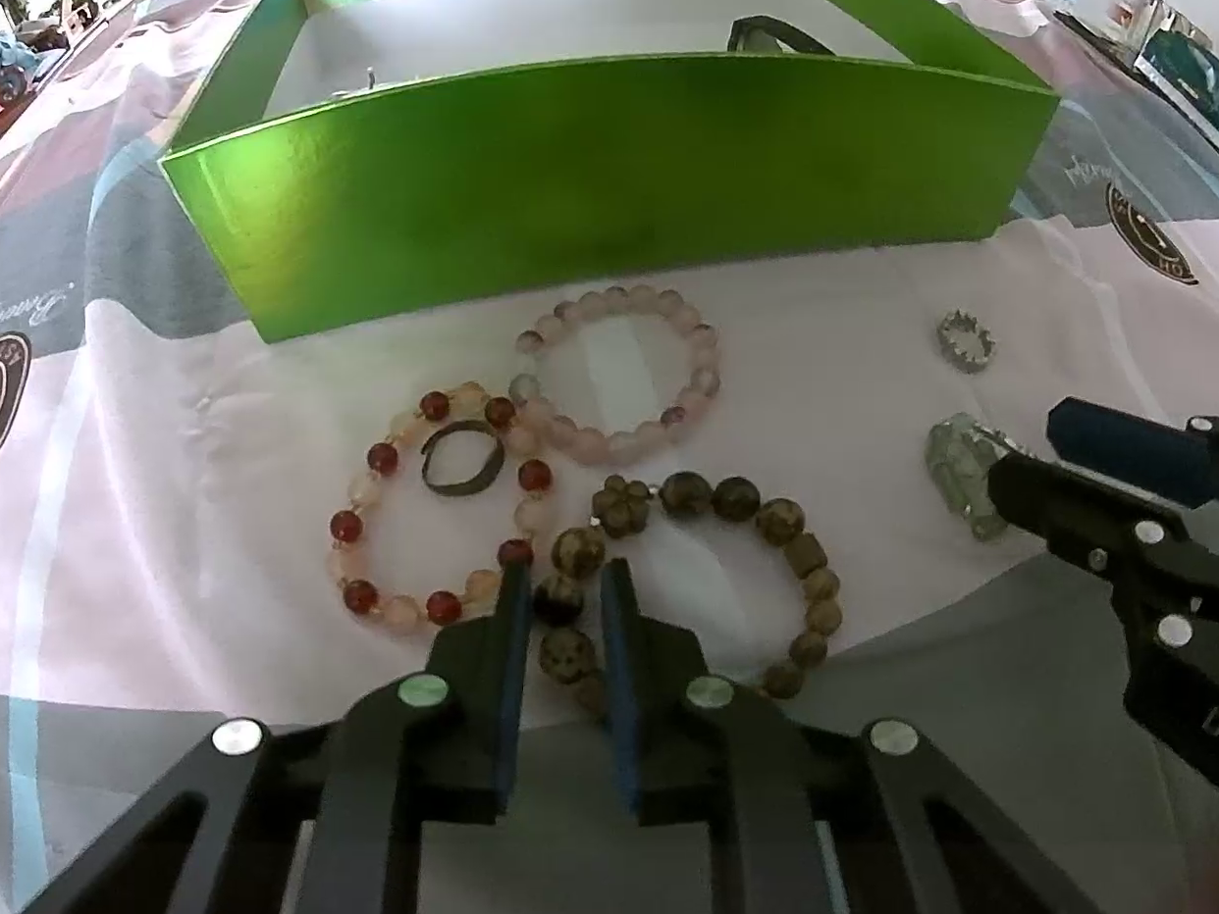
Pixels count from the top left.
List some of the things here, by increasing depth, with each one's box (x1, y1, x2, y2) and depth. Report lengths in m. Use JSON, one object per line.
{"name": "brown bead bracelet", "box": [533, 471, 843, 717], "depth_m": 0.133}
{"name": "pink bead bracelet", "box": [509, 284, 720, 468], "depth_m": 0.145}
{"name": "brown bead bracelet", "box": [327, 381, 554, 635], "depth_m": 0.151}
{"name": "silver ring", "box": [936, 309, 996, 374], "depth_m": 0.165}

